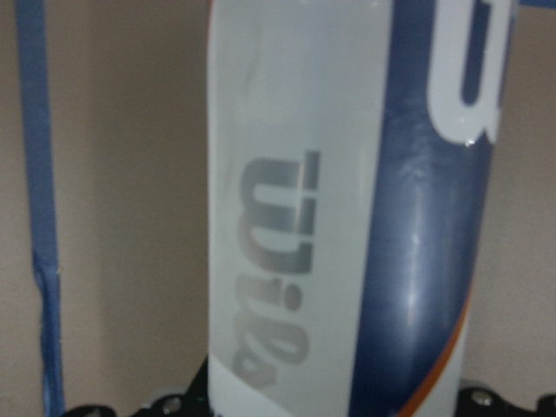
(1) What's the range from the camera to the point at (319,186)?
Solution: 8 cm from the camera.
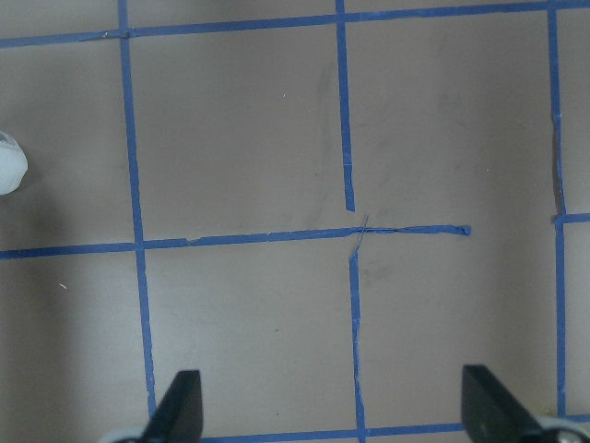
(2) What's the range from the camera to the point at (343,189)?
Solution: 49 cm from the camera.
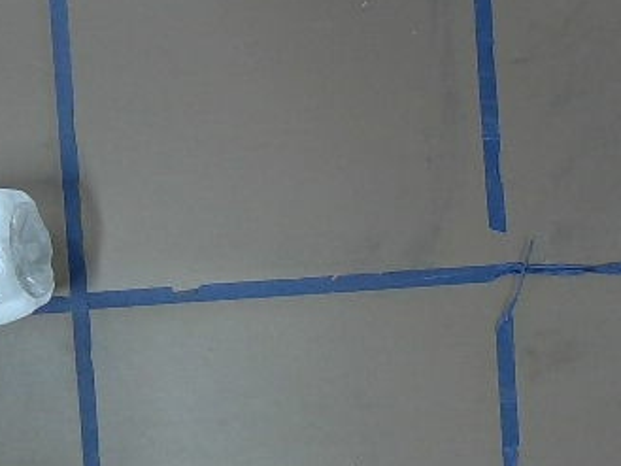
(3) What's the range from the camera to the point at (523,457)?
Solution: 50 cm from the camera.
